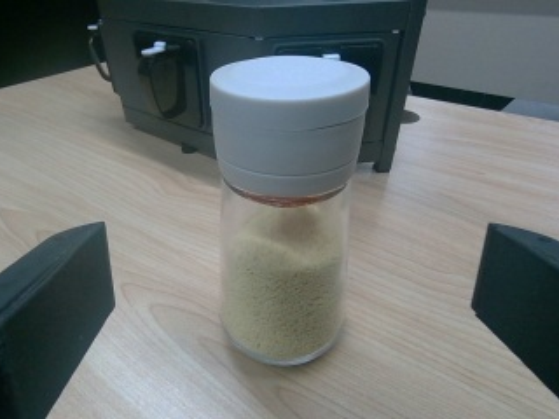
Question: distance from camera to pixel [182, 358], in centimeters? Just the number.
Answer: 22.1

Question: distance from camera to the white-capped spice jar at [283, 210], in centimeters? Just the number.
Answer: 16.5

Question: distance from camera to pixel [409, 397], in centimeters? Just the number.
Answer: 20.6

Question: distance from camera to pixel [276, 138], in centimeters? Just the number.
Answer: 14.2

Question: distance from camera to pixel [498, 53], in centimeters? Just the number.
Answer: 147.6

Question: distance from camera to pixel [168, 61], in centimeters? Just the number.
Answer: 37.9

